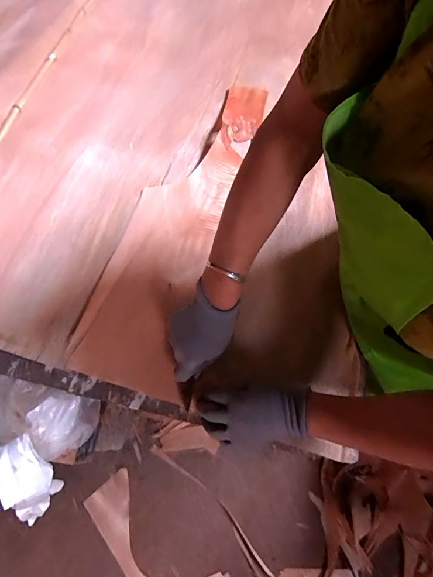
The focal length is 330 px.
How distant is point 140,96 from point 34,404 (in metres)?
0.68

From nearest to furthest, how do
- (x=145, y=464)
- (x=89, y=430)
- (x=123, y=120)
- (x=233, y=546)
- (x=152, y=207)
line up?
1. (x=89, y=430)
2. (x=152, y=207)
3. (x=123, y=120)
4. (x=233, y=546)
5. (x=145, y=464)

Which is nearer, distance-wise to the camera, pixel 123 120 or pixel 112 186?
pixel 112 186

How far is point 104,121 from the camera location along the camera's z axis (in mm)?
735

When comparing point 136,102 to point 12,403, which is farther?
point 136,102

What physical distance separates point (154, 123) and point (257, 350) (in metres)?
0.54

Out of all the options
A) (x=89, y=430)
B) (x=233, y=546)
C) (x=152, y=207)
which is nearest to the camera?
(x=89, y=430)

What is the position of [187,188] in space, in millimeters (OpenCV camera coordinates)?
(-56, -193, 641)

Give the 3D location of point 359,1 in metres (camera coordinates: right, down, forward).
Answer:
(0.104, -0.209, 0.241)

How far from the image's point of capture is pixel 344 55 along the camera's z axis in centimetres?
26.8

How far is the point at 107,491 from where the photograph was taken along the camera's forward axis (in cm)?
112.9

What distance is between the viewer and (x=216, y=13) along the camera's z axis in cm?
89.7

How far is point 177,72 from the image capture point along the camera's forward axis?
0.81 metres

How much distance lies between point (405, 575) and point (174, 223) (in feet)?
4.06

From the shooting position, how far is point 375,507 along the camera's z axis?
1.07m

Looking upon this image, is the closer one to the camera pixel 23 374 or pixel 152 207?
pixel 23 374

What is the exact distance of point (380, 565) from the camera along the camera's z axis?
100.1 centimetres

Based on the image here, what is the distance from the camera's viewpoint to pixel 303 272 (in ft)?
1.83

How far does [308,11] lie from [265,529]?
1.49 metres

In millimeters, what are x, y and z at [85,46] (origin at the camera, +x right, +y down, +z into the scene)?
(-327, -605, 831)

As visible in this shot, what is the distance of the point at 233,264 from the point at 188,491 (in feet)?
3.34

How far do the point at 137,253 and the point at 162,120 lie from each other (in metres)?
0.34

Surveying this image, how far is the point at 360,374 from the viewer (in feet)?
1.66
